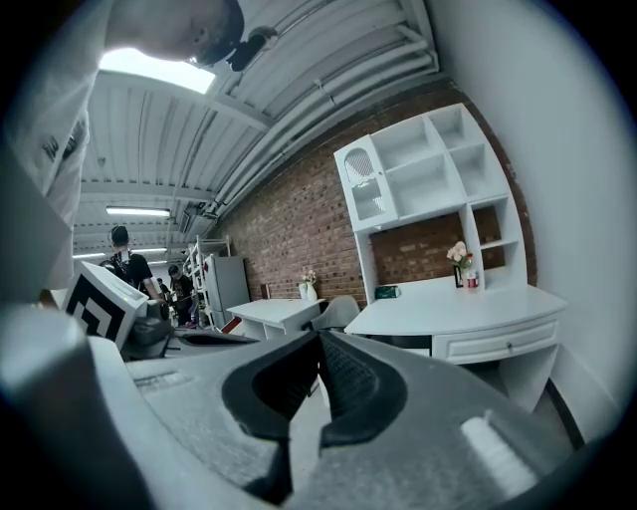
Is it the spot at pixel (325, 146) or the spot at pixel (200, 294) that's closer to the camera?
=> The spot at pixel (325, 146) sits closer.
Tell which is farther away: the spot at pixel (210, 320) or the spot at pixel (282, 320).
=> It would be the spot at pixel (210, 320).
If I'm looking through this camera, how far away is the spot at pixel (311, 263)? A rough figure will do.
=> 5 ft, roughly.
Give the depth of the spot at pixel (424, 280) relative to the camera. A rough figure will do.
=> I'd say 3 ft.
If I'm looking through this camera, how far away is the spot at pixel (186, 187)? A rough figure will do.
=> Its depth is about 7 ft.
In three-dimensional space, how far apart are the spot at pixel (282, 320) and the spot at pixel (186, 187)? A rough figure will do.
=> Straight line: 10 ft.
